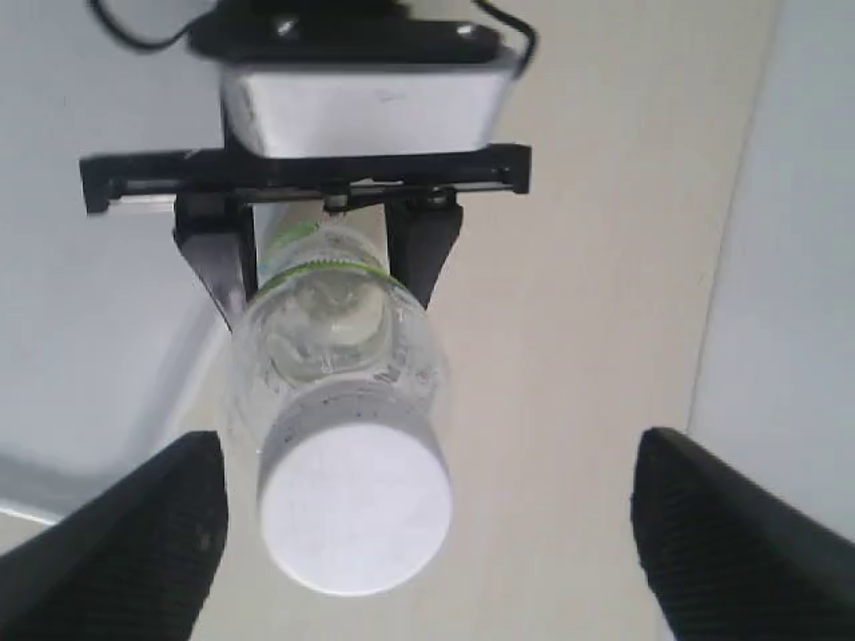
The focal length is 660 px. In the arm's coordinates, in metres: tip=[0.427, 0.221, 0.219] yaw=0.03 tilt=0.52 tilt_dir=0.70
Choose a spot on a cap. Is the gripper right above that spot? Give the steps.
Cap: pixel (354, 508)
Where the gripper would land: (400, 455)
Error right in the picture ≈ -0.008 m
Error up in the picture ≈ -0.011 m
Picture right, in the arm's axes = (cos(yaw), sin(yaw)) = (cos(0.03), sin(0.03)) = (1.000, 0.030)
Picture up, in the arm's axes = (-sin(yaw), cos(yaw)) = (-0.030, 1.000)
Move = error right × picture right + error up × picture up = -0.008 × (1.000, 0.030) + (-0.011) × (-0.030, 1.000) = (-0.008, -0.011) m
Target = tip + move = (0.427, 0.221) + (-0.008, -0.011) = (0.419, 0.210) m
Length of the move = √((-0.008)² + (-0.011)²) = 0.014 m
Lined up (within 0.02 m)? 0.014 < 0.02, so yes
